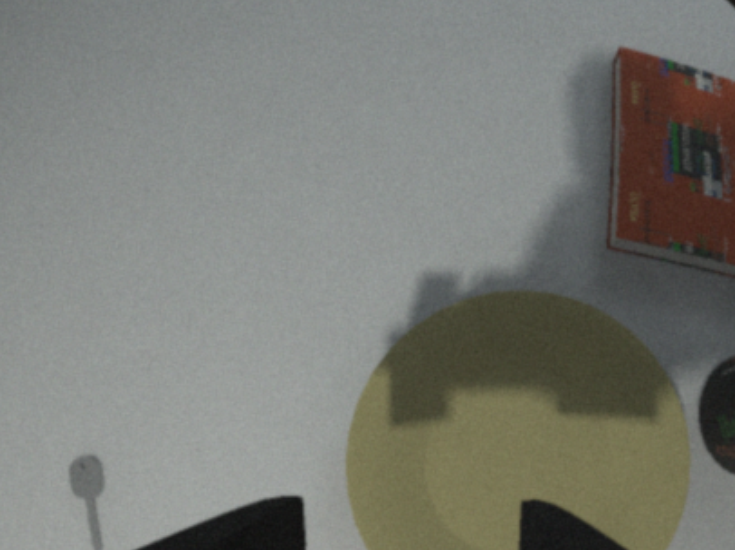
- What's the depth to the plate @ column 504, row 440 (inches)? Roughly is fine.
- around 10 inches
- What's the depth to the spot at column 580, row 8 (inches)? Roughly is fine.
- around 14 inches
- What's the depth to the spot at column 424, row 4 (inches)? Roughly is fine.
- around 15 inches
